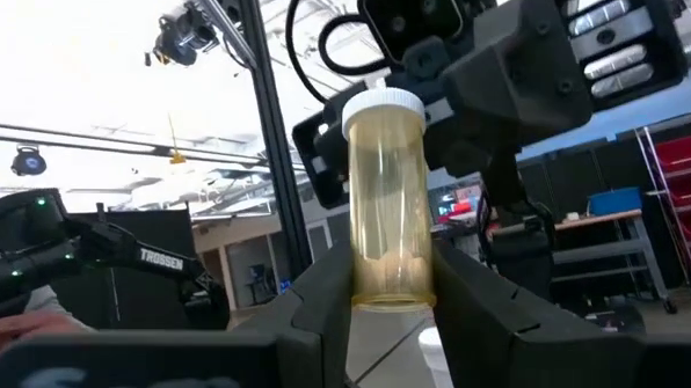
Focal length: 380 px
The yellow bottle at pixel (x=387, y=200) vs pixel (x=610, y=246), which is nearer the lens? It's the yellow bottle at pixel (x=387, y=200).
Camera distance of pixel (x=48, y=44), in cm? Around 249.7 cm.
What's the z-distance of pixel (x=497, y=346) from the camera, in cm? Roughly 6.3 cm from the viewpoint.
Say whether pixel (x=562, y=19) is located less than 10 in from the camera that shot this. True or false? True.
